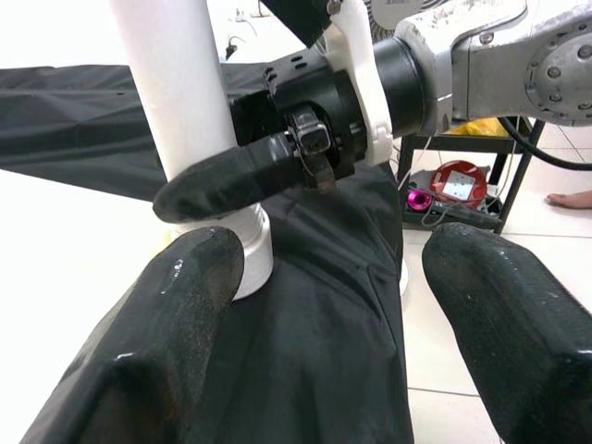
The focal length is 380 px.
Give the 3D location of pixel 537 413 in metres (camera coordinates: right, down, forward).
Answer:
(0.037, 0.031, 0.060)

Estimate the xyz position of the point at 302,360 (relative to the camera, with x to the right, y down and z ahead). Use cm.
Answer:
(0.0, 6.8, 18.2)

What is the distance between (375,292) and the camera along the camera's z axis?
21.5 centimetres

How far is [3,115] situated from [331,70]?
1.252ft

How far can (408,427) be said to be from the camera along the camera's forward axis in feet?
0.566

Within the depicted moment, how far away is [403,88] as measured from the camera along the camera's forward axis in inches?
7.05

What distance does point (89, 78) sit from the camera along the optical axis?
48.9 centimetres

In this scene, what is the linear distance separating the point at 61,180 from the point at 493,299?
0.327 m

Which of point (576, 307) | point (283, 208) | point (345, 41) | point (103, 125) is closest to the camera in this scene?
point (576, 307)

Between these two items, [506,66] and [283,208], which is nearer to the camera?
[506,66]

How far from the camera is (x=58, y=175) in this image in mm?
307

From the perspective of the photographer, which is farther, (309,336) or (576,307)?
(309,336)

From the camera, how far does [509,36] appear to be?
16.2 cm

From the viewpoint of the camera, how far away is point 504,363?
67mm

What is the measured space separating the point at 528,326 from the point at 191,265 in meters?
0.060

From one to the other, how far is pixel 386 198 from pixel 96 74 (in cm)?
43.7

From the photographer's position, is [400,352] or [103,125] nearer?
[400,352]

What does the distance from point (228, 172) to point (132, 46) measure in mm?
61

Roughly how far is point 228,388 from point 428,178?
1062 mm

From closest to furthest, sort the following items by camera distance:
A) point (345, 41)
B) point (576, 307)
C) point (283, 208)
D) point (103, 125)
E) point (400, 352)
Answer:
point (576, 307), point (345, 41), point (400, 352), point (283, 208), point (103, 125)

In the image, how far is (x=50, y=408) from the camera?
5.6 cm

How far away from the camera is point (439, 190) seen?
1087mm

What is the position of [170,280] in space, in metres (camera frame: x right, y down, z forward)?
(-0.024, 0.011, 0.068)
